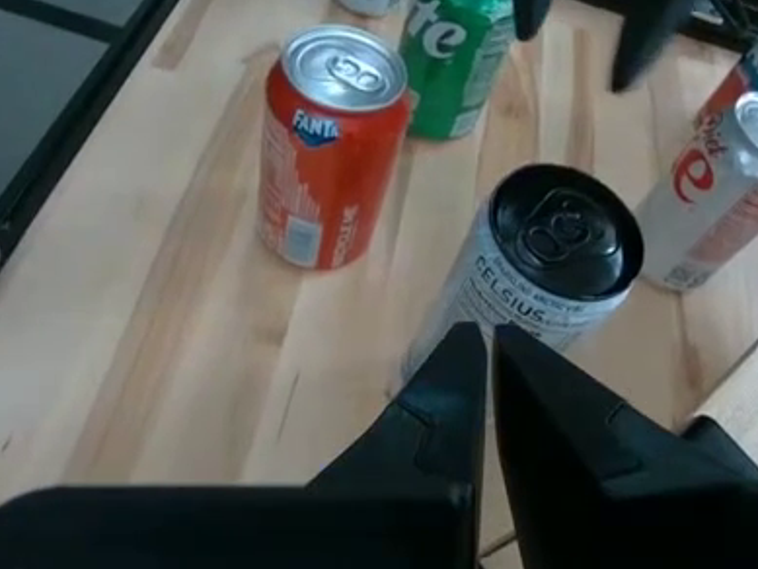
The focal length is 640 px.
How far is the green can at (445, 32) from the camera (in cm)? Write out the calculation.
Real span ~ 6.0 cm
Edges: (407, 23), (507, 48)
Span in pixels = sqrt((507 - 407)**2 + (48 - 23)**2) = 103 px
Distance = focal length * real span / span in pixels = 640 * 6.0 / 103 = 37.3 cm
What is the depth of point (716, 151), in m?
0.337
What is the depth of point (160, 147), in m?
0.373
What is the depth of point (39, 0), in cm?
156.7
